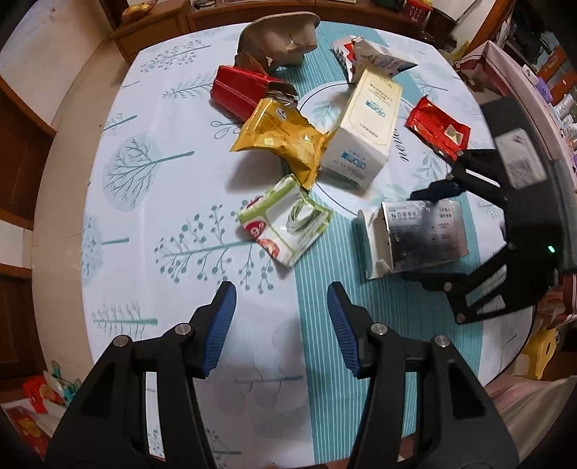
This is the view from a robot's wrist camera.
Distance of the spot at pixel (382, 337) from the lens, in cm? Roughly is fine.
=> about 7 cm
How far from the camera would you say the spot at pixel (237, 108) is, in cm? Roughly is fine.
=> about 19 cm
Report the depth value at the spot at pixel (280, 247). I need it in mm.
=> about 171 mm
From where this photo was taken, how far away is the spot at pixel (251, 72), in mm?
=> about 163 mm
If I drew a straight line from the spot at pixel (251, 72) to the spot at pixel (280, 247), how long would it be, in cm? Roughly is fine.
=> about 16 cm
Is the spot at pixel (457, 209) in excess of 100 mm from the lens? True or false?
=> true
